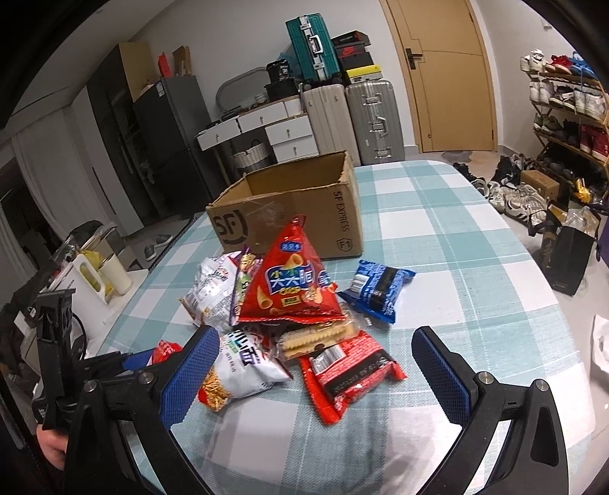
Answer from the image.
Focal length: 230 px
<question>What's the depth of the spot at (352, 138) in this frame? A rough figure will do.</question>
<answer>It's roughly 60 in from the lens.</answer>
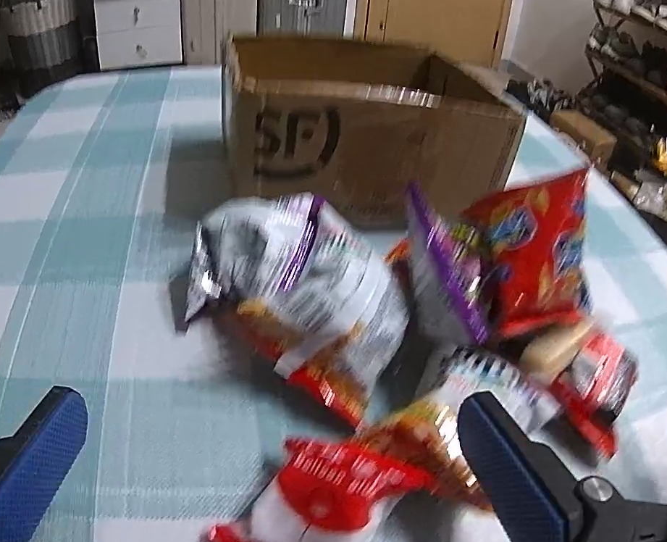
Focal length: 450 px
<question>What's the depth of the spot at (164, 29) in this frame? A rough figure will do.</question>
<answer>It's roughly 57 in from the lens.</answer>
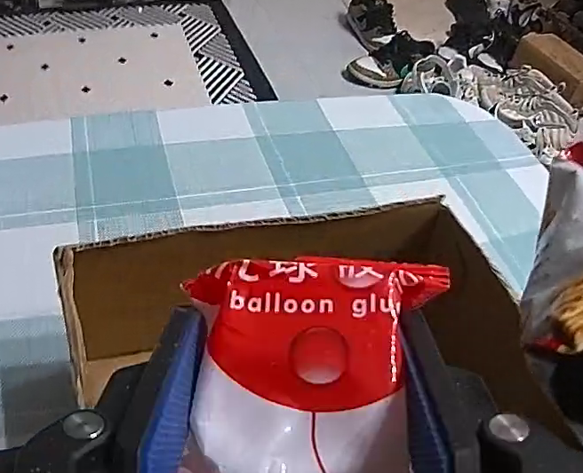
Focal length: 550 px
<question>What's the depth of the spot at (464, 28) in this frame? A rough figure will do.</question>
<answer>It's roughly 60 in from the lens.</answer>
